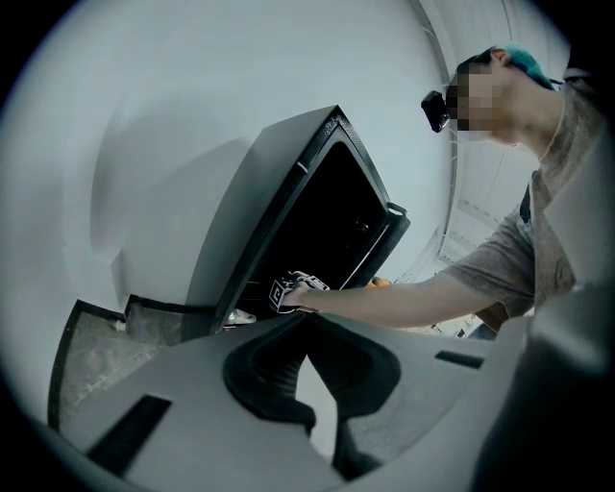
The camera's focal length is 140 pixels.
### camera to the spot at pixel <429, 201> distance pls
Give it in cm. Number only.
157.0

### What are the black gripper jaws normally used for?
They are normally used for grasping and holding objects.

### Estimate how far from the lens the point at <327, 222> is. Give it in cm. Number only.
51.9

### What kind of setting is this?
An indoor room with plain, light walls

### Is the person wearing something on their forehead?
Yes, a black device is strapped to the person's forehead.

